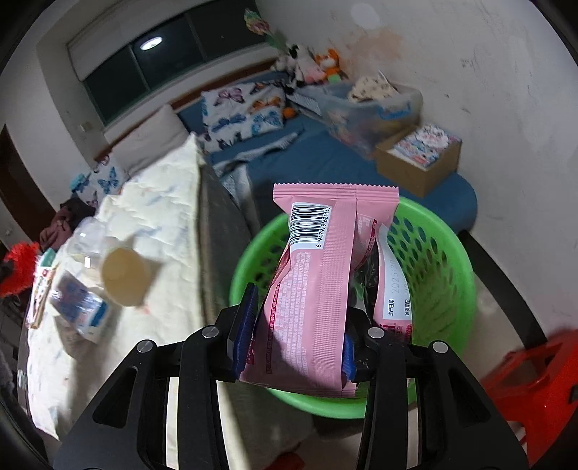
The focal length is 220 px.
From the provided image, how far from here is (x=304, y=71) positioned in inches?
45.32

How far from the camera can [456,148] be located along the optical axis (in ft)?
1.852

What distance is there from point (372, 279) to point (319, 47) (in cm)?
154.8

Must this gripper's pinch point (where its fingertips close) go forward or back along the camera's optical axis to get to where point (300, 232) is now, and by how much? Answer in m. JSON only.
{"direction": "back", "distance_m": 0.022}

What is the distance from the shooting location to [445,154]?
0.552 m

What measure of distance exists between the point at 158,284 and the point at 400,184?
71.0cm

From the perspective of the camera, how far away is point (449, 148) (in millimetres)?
552

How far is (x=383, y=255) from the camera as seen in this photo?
0.098m

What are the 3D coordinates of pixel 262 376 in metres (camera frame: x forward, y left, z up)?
(0.081, 0.012, -0.062)

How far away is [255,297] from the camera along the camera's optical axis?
0.347ft

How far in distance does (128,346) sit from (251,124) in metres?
1.379

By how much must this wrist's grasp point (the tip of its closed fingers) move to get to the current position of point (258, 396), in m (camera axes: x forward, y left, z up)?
(0.039, 0.032, -0.118)

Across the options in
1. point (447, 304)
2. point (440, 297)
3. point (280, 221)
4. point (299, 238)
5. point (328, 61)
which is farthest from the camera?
point (328, 61)

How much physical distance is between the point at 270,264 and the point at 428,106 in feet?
2.680

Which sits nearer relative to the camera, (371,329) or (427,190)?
(371,329)

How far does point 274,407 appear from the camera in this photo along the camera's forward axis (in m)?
0.183

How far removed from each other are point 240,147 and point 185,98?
852 mm

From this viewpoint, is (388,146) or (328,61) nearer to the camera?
(388,146)

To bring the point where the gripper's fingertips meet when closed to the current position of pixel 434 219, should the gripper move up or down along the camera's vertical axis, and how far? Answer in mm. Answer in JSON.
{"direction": "up", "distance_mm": 53}

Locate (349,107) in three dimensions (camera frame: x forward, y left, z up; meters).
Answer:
(0.684, -0.207, 0.447)

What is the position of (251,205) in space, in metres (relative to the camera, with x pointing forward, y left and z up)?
(0.819, 0.146, 0.105)

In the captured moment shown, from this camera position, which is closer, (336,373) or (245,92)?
(336,373)

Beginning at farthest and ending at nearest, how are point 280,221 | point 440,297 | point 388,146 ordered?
1. point 388,146
2. point 280,221
3. point 440,297

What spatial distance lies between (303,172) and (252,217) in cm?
27.0

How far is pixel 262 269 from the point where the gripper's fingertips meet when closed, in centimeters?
16.2

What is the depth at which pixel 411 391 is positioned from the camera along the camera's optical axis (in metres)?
0.112

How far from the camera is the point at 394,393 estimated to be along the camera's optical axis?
0.045 meters
